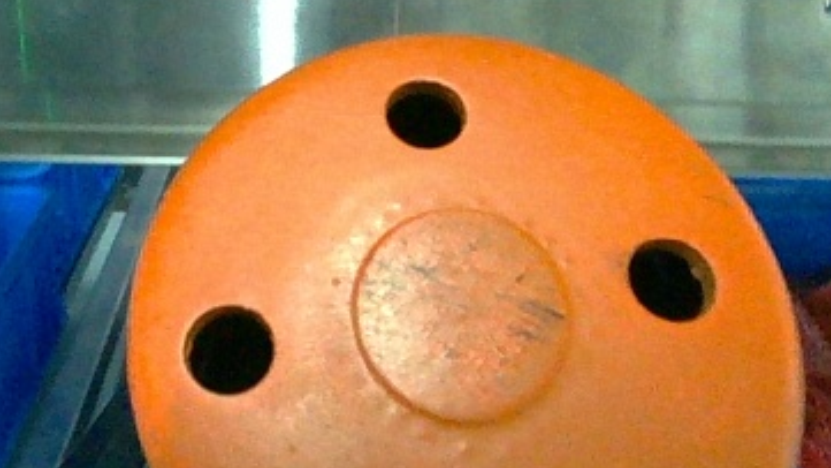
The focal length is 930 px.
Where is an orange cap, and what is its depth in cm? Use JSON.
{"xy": [461, 337], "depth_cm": 6.4}
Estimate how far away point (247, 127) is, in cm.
7.1
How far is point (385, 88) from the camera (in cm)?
7.0
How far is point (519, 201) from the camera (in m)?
0.07
